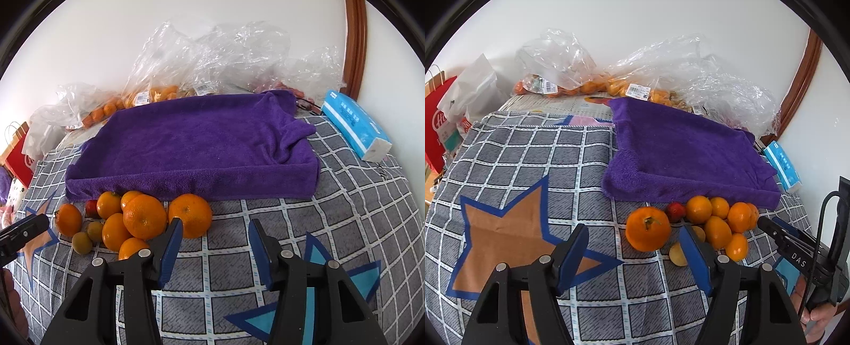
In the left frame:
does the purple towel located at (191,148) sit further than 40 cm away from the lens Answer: no
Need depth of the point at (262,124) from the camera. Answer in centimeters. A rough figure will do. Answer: ~25 cm
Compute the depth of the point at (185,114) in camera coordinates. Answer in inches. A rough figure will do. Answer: ~12 in
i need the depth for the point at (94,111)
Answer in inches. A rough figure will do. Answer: ~13 in
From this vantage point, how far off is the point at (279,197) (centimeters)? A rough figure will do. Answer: ~17 cm
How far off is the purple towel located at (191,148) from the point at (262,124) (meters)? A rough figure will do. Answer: ~0.12 m
